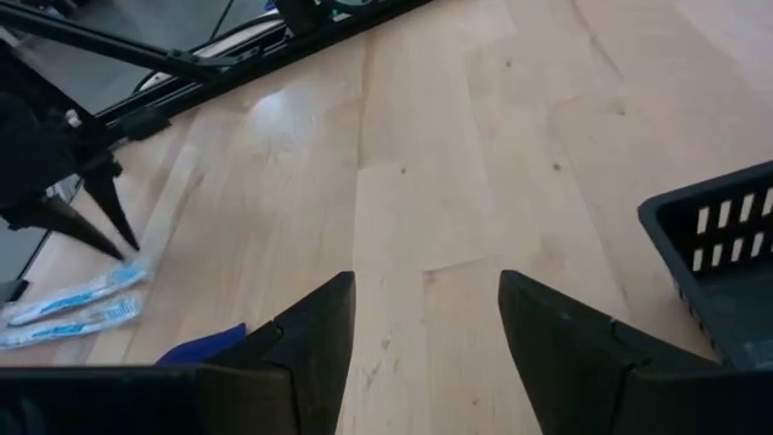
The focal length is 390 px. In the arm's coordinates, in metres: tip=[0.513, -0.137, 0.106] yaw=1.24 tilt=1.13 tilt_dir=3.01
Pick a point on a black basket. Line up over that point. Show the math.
Black basket: at (725, 261)
Spot straight below the gripper: (495, 392)
Offset right in the picture ≈ 0.102 m
Offset up in the picture ≈ 0.033 m
Picture right, in the arm's axes = (cos(yaw), sin(yaw)) = (cos(1.24), sin(1.24)) = (0.325, 0.946)
Picture up, in the arm's axes = (-sin(yaw), cos(yaw)) = (-0.946, 0.325)
Move = offset right * picture right + offset up * picture up = 0.102 * (0.325, 0.946) + 0.033 * (-0.946, 0.325) = (0.002, 0.107) m
Goal = tip + move = (0.513, -0.137) + (0.002, 0.107) = (0.515, -0.030) m
Distance to move = sqrt(0.002^2 + 0.107^2) = 0.107 m
Lined up already (within 0.02 m)? 0.107 >= 0.02, so no
